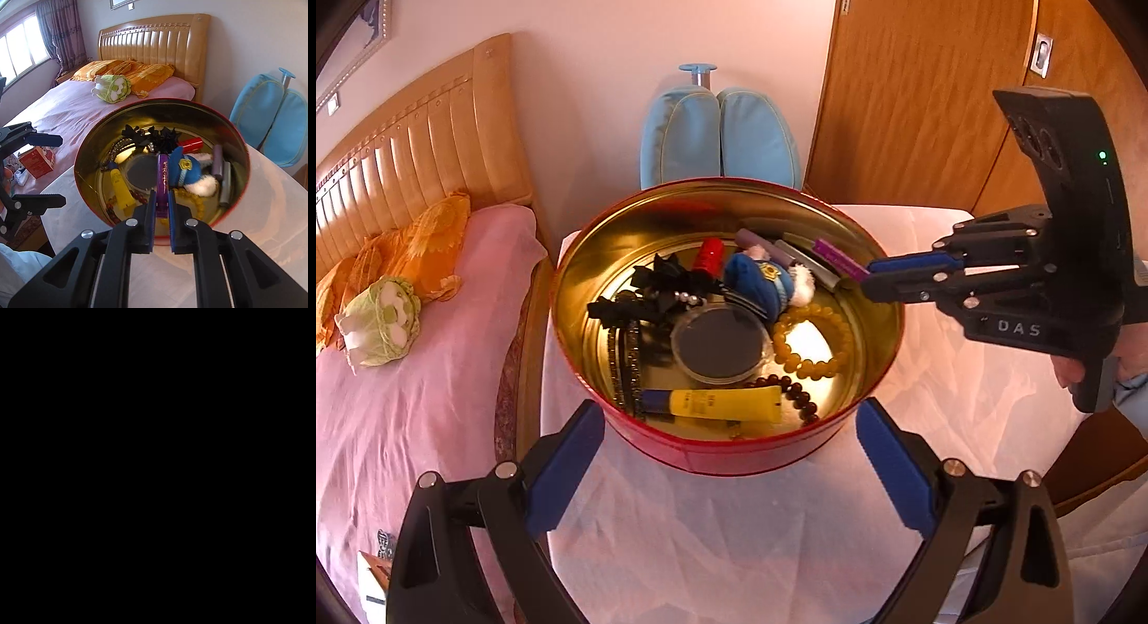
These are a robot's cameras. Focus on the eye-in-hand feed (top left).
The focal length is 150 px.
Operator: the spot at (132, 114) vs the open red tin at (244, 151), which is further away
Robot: the spot at (132, 114)
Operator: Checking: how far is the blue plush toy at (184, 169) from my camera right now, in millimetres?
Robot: 214 mm
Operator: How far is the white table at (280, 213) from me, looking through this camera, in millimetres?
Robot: 192 mm
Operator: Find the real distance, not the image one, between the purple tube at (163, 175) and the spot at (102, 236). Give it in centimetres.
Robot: 8.5 cm
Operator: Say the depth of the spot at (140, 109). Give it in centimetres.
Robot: 30.0 cm
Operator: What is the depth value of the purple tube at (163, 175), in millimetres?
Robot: 142 mm
